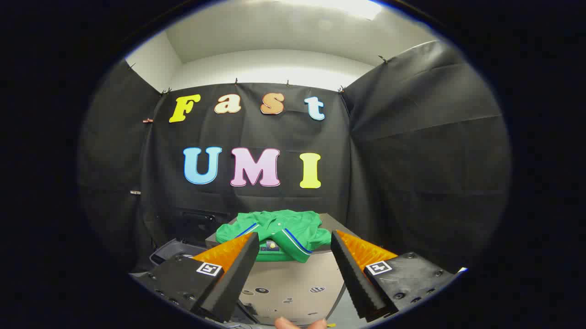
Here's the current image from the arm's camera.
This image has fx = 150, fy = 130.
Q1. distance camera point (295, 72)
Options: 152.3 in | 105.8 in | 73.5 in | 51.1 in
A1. 51.1 in

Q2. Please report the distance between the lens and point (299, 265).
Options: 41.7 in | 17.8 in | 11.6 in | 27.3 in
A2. 11.6 in

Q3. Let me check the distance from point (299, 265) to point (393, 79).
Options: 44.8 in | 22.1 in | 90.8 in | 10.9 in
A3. 44.8 in

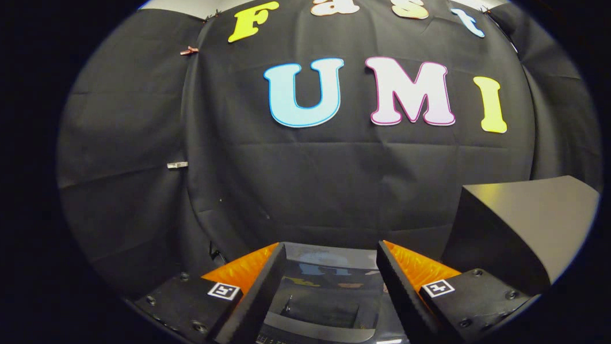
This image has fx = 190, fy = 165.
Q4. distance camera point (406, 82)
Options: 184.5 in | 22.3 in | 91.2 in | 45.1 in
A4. 22.3 in

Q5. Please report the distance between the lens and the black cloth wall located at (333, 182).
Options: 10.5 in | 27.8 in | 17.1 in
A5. 27.8 in

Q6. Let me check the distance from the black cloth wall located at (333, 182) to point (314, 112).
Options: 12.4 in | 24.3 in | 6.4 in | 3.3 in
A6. 12.4 in

